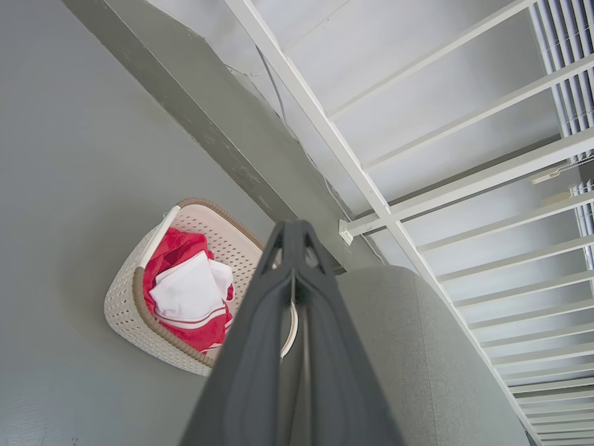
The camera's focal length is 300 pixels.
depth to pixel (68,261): 415 millimetres
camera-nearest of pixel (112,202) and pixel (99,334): pixel (99,334)
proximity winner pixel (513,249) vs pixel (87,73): pixel (87,73)
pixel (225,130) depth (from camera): 710 millimetres
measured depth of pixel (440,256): 1221 millimetres
